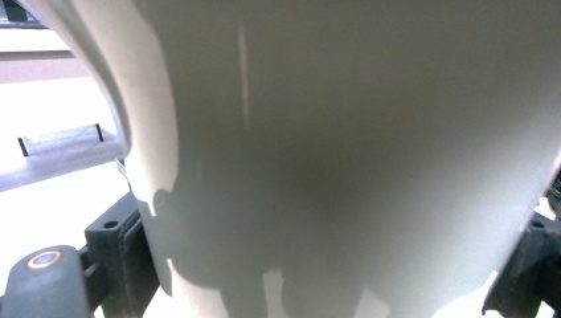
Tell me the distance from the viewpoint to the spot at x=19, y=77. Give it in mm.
1184 mm

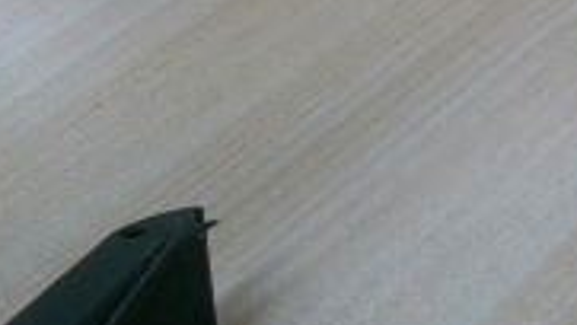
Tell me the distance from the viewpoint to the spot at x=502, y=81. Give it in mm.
124 mm

